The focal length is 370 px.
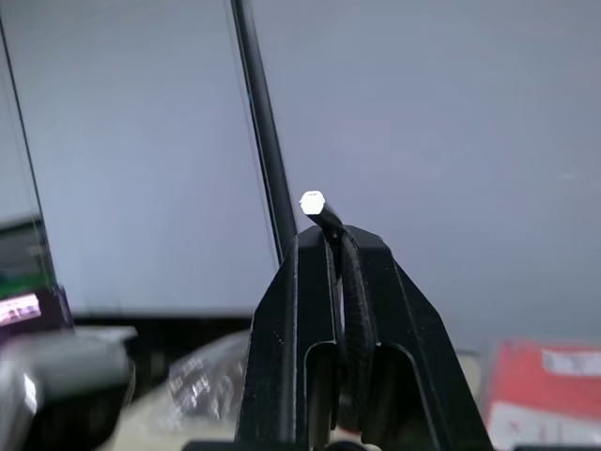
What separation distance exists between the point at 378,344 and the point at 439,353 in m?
0.01

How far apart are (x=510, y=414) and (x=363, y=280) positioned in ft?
1.33

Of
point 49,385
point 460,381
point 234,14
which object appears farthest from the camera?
point 234,14

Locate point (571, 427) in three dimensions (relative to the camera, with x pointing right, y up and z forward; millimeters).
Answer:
(254, -187, 338)

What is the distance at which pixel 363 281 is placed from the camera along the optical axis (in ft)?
0.23

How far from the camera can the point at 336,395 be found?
0.212 ft

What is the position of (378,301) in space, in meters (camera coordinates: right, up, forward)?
(0.015, -0.014, 0.067)

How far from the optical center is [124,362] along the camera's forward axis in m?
0.13

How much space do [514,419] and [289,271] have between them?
0.40m

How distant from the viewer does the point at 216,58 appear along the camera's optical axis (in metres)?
0.83

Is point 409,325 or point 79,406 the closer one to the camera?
point 409,325

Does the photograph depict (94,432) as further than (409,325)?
Yes

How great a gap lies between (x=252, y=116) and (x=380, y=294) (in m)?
0.79

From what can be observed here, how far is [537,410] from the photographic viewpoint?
14.46 inches

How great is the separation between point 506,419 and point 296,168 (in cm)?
56.0

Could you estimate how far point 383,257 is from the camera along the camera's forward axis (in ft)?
0.25

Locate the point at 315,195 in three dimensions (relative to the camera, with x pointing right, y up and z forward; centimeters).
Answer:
(0.5, 0.6, 8.3)

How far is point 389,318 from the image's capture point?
64 mm

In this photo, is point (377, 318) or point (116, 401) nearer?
point (377, 318)

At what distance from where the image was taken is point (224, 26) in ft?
2.67

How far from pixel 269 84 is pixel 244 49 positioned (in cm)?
10.2

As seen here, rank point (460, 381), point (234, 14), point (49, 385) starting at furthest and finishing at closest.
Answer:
1. point (234, 14)
2. point (49, 385)
3. point (460, 381)

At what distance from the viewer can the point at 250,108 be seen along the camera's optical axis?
0.81 metres
